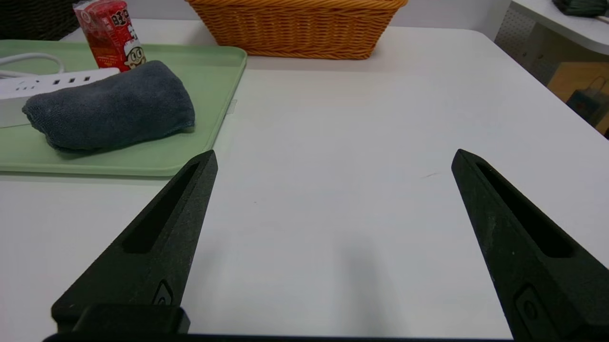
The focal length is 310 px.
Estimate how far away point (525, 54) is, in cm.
77.1
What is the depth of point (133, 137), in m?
0.279
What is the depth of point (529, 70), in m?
0.792
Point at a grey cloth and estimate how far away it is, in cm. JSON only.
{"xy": [117, 112], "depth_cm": 25.8}
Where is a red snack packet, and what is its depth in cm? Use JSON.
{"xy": [102, 14], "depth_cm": 31.3}
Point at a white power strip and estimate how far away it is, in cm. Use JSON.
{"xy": [20, 88], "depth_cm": 29.6}
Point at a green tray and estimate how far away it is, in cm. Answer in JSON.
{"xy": [208, 67], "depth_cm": 40.7}
